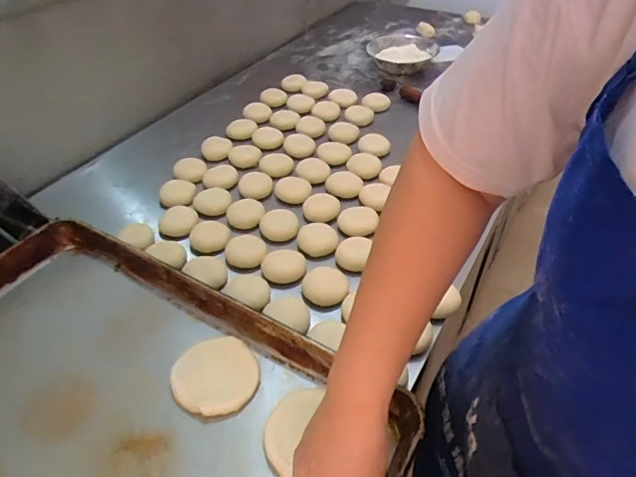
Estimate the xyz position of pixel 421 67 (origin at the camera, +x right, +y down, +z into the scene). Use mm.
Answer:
(271, -448, 1157)

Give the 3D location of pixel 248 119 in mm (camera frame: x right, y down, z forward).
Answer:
(-156, -268, 995)

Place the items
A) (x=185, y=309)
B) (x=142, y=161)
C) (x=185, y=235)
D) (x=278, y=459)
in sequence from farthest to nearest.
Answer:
(x=142, y=161) → (x=185, y=235) → (x=185, y=309) → (x=278, y=459)

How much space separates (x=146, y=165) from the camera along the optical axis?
3.069ft

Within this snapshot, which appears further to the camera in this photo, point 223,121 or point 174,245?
point 223,121

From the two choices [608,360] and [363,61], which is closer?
[608,360]

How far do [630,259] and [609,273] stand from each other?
0.011 meters

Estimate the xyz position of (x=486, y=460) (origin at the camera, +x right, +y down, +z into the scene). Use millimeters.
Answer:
(145, 191, 380)

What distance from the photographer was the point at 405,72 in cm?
116.1

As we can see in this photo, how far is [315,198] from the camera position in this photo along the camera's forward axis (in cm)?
78.5

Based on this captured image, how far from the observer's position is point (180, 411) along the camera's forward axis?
499 millimetres

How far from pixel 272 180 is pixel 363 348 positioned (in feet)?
1.826

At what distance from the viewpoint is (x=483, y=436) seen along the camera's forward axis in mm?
387

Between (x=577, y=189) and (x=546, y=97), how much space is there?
86 millimetres

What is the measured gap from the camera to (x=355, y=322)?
0.360 meters

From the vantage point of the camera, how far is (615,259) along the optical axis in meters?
0.173

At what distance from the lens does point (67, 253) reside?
68.6cm

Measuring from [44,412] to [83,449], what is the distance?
0.084 m

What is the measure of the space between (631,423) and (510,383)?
0.618 feet

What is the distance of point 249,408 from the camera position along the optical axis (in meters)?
0.498

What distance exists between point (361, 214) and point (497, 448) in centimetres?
45.9

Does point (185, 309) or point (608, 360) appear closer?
point (608, 360)

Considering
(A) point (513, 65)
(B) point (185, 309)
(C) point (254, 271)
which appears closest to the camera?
(A) point (513, 65)
